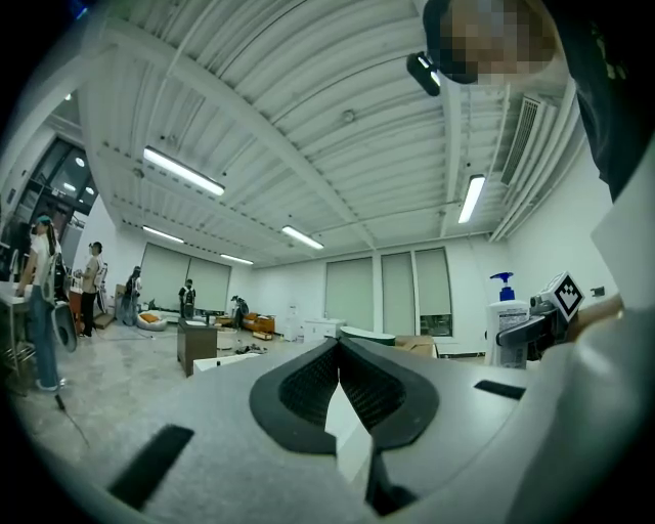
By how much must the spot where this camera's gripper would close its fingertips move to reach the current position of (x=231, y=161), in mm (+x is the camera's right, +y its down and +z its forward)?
(-1315, -1374, 1501)

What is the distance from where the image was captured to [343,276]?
451.2cm

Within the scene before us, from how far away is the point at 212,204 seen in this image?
2.321m

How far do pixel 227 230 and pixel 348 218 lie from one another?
314.3 centimetres

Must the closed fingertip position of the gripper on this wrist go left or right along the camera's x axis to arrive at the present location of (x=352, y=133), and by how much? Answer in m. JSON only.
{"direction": "right", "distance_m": 0.215}

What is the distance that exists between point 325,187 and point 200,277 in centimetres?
567.5

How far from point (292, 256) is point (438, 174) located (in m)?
4.771

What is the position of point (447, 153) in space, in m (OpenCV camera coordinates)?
(1.305, -1.223, 1.276)

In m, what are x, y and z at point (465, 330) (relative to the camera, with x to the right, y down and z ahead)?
(2.921, 1.501, 2.590)

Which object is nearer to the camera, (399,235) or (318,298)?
(399,235)

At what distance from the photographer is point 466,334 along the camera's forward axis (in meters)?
2.550

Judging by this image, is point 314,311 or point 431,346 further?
point 314,311

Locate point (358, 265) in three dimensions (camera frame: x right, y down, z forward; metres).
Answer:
(0.782, 0.115, 4.387)

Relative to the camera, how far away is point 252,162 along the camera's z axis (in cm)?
167.4

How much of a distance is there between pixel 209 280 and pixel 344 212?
5.648 metres

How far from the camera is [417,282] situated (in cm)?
344.3

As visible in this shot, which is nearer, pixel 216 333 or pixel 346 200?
pixel 216 333

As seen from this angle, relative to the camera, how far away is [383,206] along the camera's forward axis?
2580 mm

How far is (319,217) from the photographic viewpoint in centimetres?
303.3

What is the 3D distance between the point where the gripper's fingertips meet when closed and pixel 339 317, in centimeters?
440.0

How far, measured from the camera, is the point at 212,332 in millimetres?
1778

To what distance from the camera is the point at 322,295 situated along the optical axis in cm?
458.2

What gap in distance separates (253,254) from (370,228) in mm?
4225

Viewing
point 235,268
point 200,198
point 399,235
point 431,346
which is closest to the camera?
point 431,346

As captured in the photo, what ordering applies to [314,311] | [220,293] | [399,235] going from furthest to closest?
1. [220,293]
2. [314,311]
3. [399,235]

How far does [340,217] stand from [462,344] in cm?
381.9

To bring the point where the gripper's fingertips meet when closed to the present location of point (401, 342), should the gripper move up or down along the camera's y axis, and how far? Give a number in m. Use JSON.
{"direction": "down", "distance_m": 1.452}
